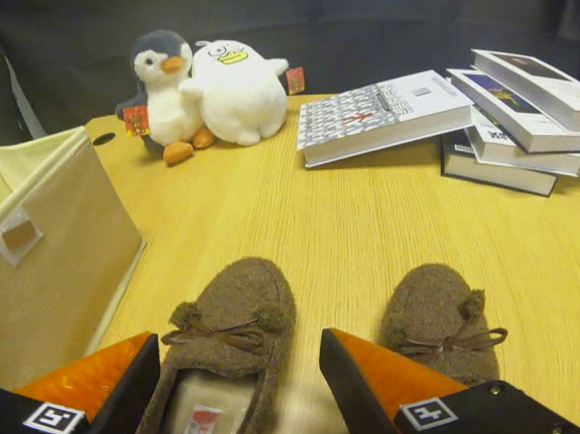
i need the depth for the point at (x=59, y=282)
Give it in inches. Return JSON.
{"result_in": 8.9}
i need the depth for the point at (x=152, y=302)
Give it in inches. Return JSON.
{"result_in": 12.4}
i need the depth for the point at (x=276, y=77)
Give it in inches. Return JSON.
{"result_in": 20.1}
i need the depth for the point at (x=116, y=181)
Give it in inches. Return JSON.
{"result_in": 19.4}
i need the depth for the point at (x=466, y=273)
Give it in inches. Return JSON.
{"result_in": 11.7}
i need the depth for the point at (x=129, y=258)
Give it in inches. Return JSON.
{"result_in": 13.4}
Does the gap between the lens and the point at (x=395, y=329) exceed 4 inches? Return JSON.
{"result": true}
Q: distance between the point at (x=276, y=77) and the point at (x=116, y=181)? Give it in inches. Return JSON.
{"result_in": 13.3}
